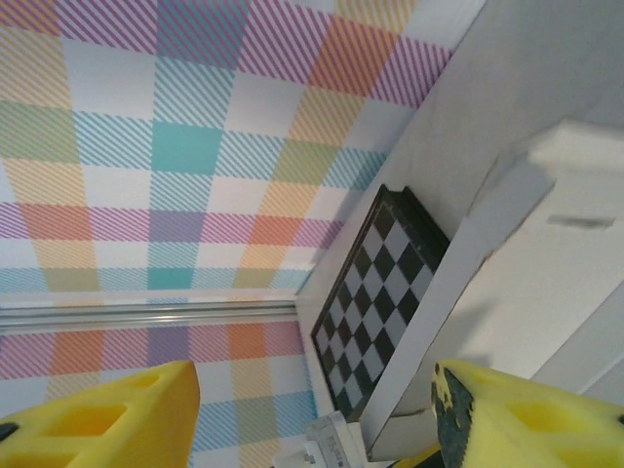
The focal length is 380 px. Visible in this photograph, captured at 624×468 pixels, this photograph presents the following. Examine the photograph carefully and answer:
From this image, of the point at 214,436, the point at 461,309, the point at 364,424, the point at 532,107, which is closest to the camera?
the point at 461,309

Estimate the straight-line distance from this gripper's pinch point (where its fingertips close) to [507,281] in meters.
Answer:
0.149

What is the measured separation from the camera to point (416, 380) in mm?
229

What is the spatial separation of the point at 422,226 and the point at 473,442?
16.69 inches

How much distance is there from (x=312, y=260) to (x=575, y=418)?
77.2 centimetres

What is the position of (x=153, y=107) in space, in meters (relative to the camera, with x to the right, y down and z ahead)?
(-0.187, -0.155, 0.464)

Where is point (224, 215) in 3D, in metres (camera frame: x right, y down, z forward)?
(-0.142, -0.033, 0.657)

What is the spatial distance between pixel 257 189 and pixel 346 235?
0.644 ft

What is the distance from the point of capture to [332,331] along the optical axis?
0.659 meters

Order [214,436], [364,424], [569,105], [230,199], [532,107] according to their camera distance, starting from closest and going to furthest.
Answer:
[364,424] < [569,105] < [532,107] < [230,199] < [214,436]

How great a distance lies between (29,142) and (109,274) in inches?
12.83

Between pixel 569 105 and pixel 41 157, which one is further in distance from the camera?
pixel 41 157

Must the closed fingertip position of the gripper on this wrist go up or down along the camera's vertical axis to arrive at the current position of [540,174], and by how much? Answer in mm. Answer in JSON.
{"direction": "up", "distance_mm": 60}

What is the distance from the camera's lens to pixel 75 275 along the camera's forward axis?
27.99 inches

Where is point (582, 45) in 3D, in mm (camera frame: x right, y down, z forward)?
(237, -164, 327)

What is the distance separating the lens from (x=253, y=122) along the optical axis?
510 mm

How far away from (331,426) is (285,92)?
0.384 metres

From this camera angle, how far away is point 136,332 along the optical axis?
0.836m

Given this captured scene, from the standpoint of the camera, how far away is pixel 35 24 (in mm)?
367

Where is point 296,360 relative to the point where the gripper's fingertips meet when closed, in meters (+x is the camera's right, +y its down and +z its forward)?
(-0.027, 0.265, 0.828)

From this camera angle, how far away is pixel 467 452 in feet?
0.242

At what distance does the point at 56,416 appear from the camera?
0.066 m

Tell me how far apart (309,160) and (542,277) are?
1.386 ft

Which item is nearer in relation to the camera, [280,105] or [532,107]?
[532,107]

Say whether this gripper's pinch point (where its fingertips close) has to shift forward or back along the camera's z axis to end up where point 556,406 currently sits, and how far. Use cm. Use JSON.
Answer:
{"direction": "back", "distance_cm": 2.4}

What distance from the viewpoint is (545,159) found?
0.519 ft

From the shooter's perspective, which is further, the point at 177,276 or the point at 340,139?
the point at 177,276
